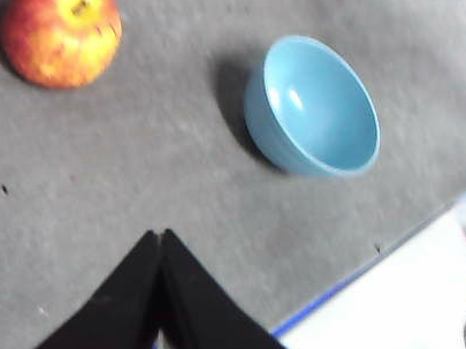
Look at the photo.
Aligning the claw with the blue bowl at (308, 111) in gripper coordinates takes 0.13 meters right and 0.09 meters down.
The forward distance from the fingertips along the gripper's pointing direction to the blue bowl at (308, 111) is 0.34 meters.
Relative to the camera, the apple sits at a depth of 0.31 meters.
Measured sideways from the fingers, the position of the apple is 0.06 meters left.
